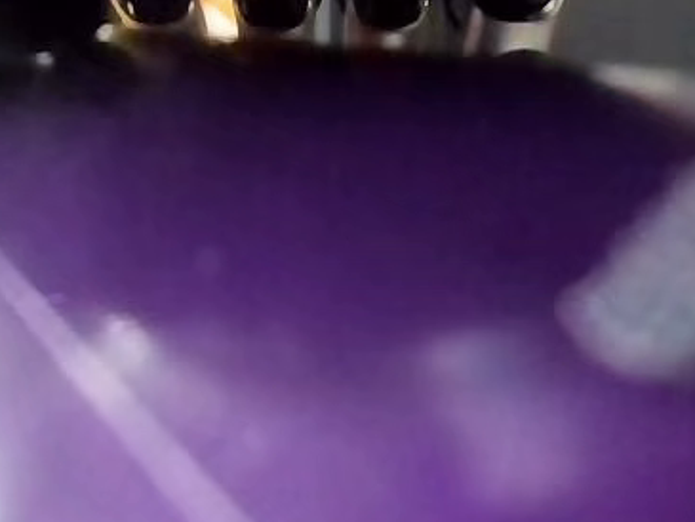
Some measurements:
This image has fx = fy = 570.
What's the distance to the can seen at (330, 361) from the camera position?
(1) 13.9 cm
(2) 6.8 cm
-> (2)
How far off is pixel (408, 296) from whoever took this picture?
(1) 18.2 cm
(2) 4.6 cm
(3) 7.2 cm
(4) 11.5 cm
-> (3)
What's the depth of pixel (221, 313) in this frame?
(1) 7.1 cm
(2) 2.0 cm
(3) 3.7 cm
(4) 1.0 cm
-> (1)
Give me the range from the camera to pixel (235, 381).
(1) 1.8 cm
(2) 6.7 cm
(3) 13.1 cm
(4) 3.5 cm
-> (2)
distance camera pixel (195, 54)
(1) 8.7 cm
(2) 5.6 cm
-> (1)
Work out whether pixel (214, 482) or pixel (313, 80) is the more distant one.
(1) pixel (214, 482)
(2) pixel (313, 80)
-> (2)
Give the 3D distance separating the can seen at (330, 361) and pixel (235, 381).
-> 1.1 cm
